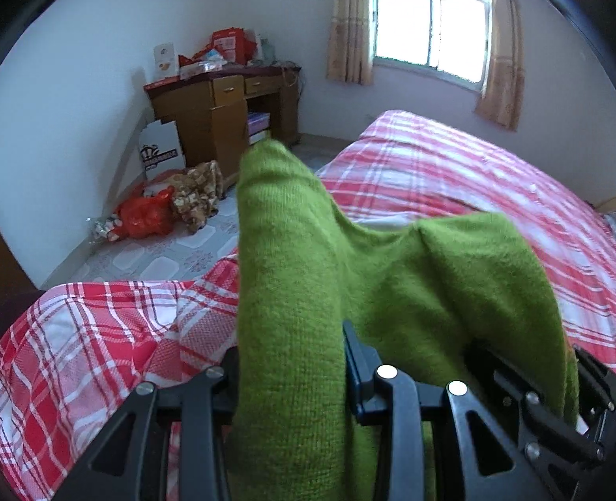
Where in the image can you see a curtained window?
[430,31]

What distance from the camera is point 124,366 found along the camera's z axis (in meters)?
0.124

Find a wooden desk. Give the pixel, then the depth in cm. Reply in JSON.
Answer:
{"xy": [225, 110], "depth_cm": 117.3}

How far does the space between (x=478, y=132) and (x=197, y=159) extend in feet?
7.095

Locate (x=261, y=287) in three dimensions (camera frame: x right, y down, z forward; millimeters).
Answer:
(-18, 14, 91)

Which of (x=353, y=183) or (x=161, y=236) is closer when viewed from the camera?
(x=353, y=183)

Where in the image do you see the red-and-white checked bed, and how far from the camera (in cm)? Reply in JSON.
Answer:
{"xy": [465, 169], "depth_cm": 45.2}

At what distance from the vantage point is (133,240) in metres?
1.101

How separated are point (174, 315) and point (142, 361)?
0.335ft

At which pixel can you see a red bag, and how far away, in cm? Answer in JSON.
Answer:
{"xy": [143, 216], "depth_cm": 109.4}

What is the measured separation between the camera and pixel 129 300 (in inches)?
8.57

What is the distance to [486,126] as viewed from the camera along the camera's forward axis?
140.9 centimetres

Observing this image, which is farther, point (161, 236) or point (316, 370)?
point (161, 236)

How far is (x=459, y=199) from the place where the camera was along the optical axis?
0.324 meters

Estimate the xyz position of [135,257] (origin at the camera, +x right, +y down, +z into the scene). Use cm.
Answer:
(-87.5, 2.1, 100.9)

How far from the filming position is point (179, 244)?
1.079 metres

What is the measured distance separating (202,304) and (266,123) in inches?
71.10

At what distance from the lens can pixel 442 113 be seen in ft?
5.038

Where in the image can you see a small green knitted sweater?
[406,280]

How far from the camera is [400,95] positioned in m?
1.597

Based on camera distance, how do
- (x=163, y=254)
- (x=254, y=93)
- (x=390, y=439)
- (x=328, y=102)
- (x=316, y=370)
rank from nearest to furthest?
1. (x=390, y=439)
2. (x=316, y=370)
3. (x=163, y=254)
4. (x=254, y=93)
5. (x=328, y=102)

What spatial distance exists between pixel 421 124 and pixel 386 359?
101.1cm
